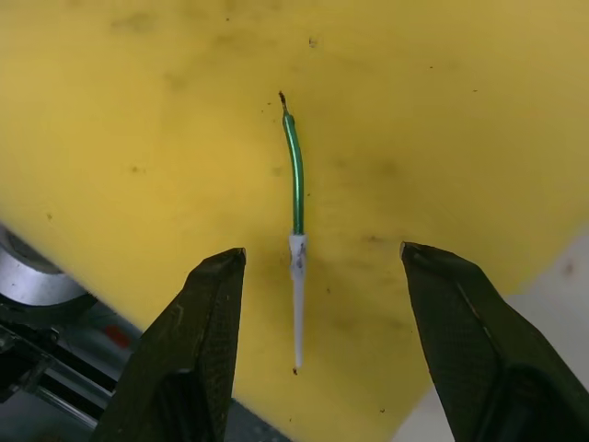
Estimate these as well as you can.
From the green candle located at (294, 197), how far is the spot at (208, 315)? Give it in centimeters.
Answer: 5.0 cm
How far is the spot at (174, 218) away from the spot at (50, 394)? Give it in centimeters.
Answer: 86.3 cm
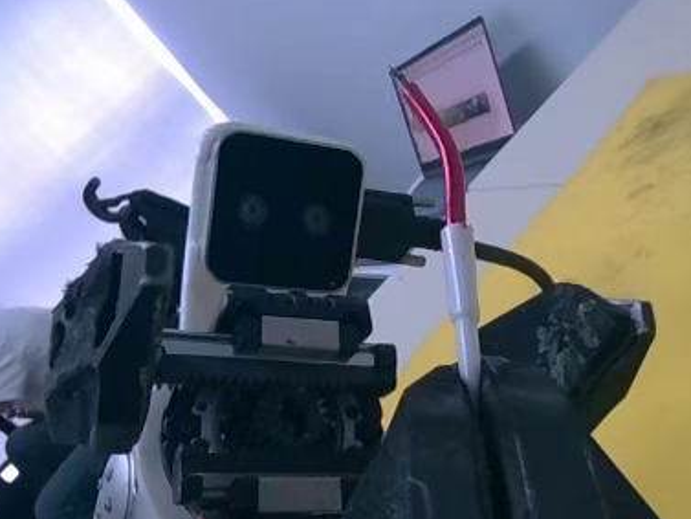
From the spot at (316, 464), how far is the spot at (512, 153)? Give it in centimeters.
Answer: 65.8 cm
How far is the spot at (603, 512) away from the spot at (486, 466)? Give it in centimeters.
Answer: 1.3 cm
